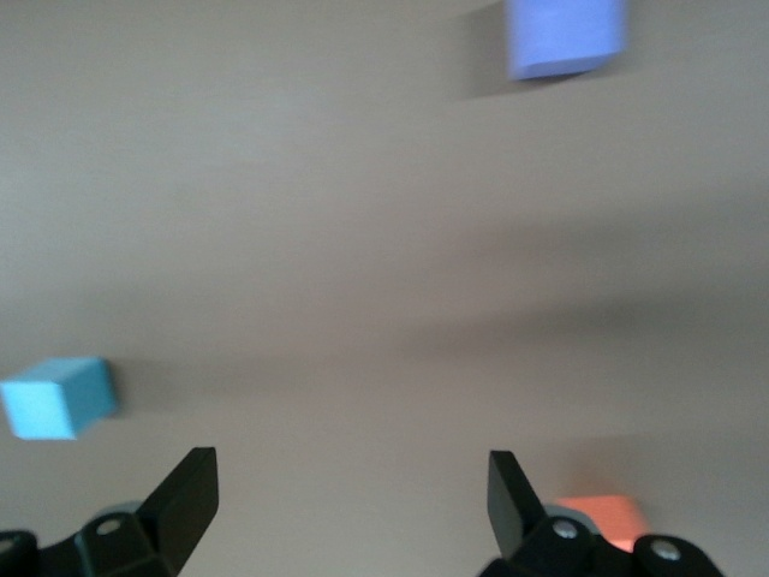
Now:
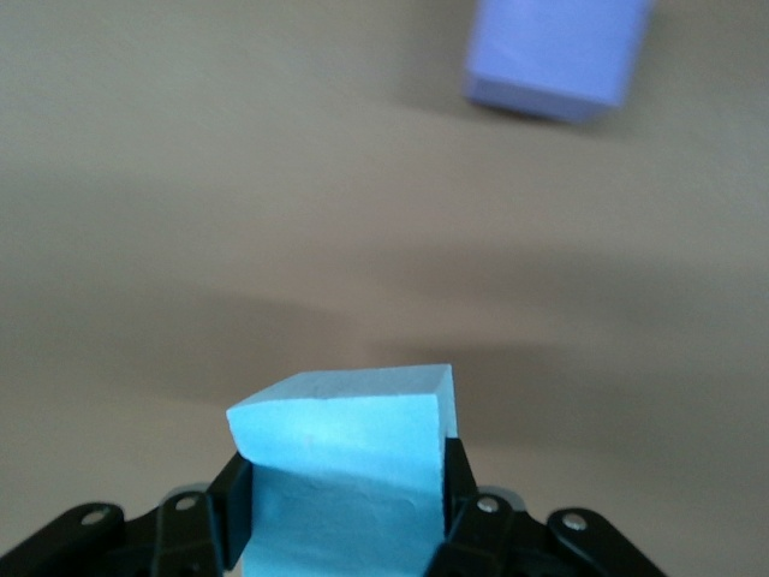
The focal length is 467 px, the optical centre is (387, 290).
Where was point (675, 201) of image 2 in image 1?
[678, 98]
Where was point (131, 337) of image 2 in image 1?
[331, 309]
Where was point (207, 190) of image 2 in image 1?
[360, 194]
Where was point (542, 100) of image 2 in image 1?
[568, 64]
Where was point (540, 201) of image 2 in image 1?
[583, 129]
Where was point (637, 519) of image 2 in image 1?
[723, 333]
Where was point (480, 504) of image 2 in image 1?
on the gripper
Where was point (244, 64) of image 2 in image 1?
[365, 105]
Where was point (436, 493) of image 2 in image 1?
moved
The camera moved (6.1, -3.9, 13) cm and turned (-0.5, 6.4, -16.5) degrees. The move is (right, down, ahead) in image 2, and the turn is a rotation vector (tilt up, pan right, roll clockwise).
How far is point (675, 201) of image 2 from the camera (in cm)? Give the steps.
Match in image 1: (678, 98)
Lens distortion: small
Without the rotation = (678, 98) rotated by (0.5, -6.4, 16.5) degrees = (651, 184)
Parallax in x = 651 − 675 = -24 px
Pixels from centre = 651 − 387 = 264 px
Depth = (focal length × move right − pixels from centre × move ahead) / parallax = (467 × 6.1 − 264 × 13) / (-24) = (2848.7 − 3432) / (-24) = -583.3 / (-24) = 24.3 cm
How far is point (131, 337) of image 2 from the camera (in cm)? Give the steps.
Match in image 1: (331, 309)
Lens distortion: small
Without the rotation = (331, 309) rotated by (0.5, -6.4, 16.5) degrees = (275, 281)
Parallax in x = 275 − 131 = 144 px
Pixels from centre = 275 − 387 = -112 px
Depth = (focal length × move right − pixels from centre × move ahead) / parallax = (467 × 6.1 − (-112) × 13) / 144 = (2848.7 − (-1456)) / 144 = 4304.7 / 144 = 29.9 cm
